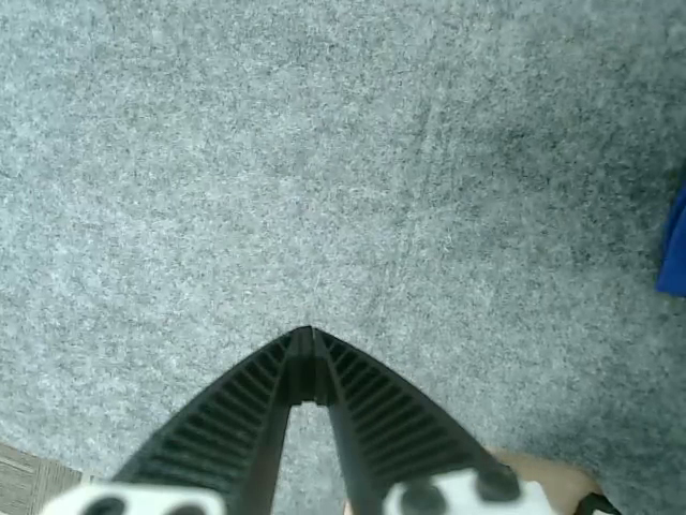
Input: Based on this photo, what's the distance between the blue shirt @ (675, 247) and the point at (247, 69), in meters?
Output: 0.21 m
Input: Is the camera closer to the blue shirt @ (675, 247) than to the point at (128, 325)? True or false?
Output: True
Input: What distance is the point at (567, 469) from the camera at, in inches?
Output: 9 in
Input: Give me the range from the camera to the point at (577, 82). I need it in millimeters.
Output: 217 mm
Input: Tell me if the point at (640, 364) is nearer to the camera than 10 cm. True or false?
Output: False
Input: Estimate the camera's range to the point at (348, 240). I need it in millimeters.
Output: 240 mm
